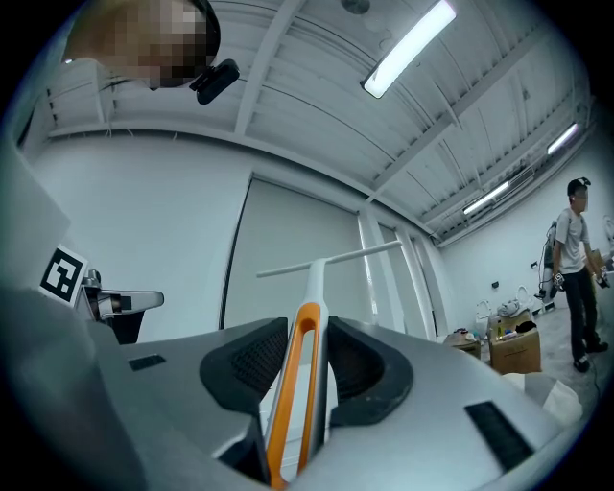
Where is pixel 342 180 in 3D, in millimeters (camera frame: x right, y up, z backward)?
(445, 811, -1685)

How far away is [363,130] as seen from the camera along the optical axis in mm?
1295

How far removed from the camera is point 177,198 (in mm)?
831

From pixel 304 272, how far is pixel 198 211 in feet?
3.109

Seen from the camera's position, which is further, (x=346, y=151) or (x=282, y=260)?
(x=346, y=151)

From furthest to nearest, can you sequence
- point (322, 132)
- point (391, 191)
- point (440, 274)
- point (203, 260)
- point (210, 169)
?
point (440, 274), point (391, 191), point (322, 132), point (210, 169), point (203, 260)

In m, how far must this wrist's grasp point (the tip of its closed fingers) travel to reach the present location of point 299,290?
1.050

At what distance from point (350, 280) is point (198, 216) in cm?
142.9

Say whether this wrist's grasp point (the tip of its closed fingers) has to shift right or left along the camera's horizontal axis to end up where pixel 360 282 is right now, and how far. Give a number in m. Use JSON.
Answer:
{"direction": "right", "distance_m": 0.568}

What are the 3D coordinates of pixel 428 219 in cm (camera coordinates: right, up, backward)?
(248.7, 55.0, -244.1)

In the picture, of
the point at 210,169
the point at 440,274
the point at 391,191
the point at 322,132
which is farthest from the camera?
the point at 440,274

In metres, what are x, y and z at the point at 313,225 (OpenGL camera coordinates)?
(0.063, 0.210, -1.504)

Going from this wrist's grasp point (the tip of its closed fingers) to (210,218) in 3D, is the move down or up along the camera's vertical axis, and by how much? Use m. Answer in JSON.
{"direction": "up", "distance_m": 0.248}

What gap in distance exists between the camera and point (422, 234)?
2779 millimetres

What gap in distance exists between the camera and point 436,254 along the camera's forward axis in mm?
2785

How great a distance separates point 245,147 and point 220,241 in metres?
1.208

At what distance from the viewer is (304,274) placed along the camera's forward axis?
1196 mm

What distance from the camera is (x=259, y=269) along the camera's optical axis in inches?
40.81

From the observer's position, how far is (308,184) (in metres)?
1.604

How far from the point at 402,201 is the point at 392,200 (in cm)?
21.5

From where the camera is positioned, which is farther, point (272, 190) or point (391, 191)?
point (391, 191)

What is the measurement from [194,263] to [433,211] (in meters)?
3.700

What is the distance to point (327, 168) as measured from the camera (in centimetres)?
153.5

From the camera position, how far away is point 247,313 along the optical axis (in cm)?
86.4

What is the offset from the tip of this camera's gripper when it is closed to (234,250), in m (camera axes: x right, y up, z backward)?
(-0.532, 0.016, -0.903)

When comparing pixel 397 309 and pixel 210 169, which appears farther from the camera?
pixel 397 309

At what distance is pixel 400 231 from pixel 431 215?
3.027ft
